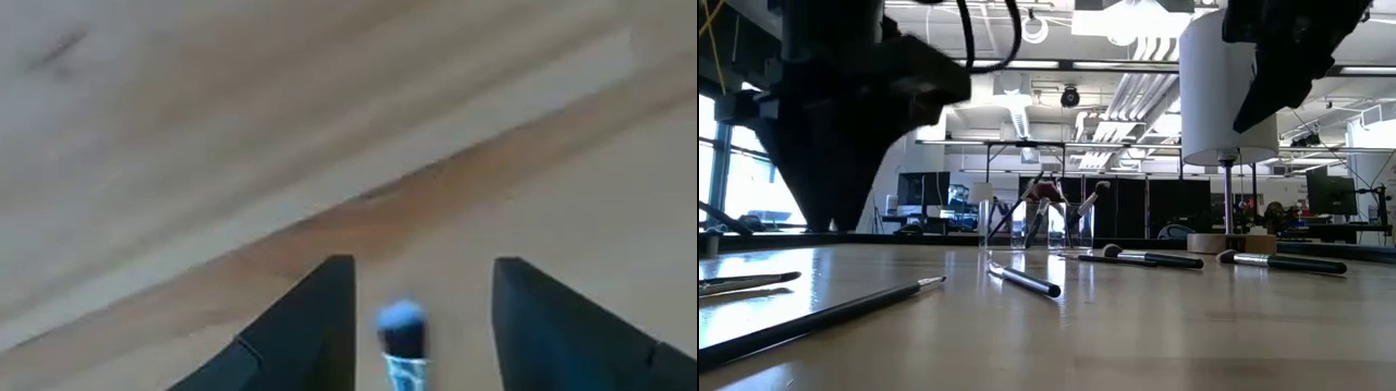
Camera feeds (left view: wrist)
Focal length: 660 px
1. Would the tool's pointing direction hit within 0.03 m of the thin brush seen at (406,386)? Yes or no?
no
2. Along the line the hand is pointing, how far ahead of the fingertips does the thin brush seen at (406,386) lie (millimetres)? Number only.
37
